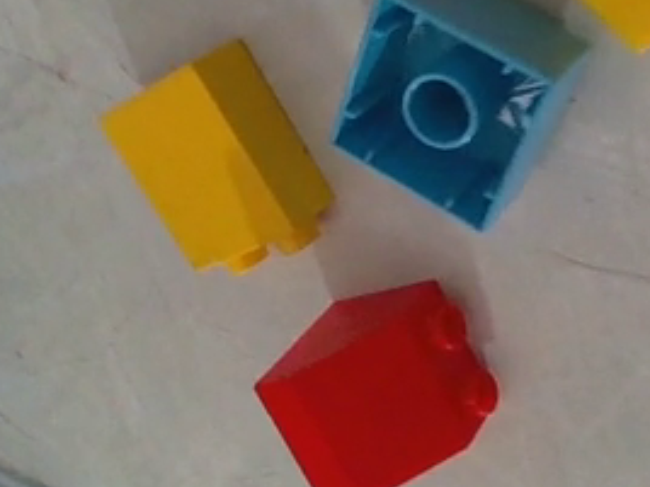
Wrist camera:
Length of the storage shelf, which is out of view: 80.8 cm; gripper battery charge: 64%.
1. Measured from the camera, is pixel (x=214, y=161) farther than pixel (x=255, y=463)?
no
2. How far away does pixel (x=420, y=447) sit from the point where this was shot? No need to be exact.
19 cm
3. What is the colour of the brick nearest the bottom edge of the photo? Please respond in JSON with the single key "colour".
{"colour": "red"}
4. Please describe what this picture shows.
The picture shows several colourful plastic toy bricks lying apart on a pale surface with faint marks.
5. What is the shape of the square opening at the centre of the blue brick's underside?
The opening at the centre of the blue brick's underside is round, not square.
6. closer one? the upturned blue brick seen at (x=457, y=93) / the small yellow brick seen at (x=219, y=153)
the upturned blue brick
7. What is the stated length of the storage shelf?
80.8 cm
